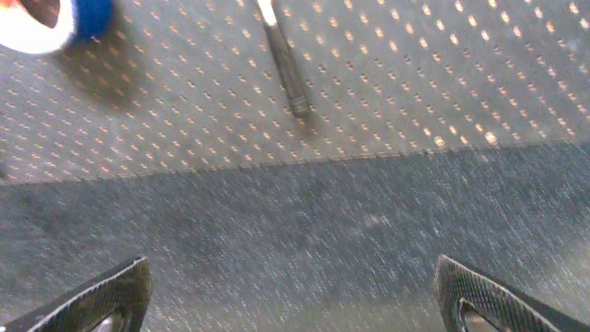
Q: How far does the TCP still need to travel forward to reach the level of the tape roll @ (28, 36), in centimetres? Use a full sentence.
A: The forward offset of the tape roll @ (28, 36) from the gripper's fingertips along the gripper's axis is 19.7 centimetres.
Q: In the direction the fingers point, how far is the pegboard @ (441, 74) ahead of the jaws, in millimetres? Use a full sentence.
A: Depth-wise, along the approach, the pegboard @ (441, 74) lies in front of the fingers by 216 millimetres.
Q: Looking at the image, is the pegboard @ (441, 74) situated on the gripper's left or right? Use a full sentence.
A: To center on the pegboard @ (441, 74), the arm must translate right.
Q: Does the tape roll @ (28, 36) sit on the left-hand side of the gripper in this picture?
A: yep
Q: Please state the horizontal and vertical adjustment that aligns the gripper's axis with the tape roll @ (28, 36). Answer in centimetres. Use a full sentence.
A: In gripper coordinates, pointing the fingers straight at the tape roll @ (28, 36) calls for a shift of 22.7 centimetres left and 5.2 centimetres up.
